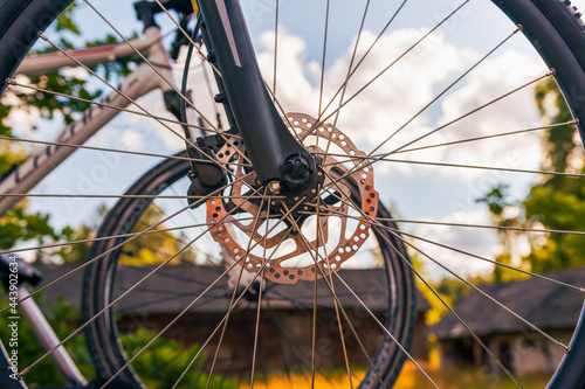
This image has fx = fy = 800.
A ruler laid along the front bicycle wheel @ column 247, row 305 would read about 0.68 m.
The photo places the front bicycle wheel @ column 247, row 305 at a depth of 1.55 m.
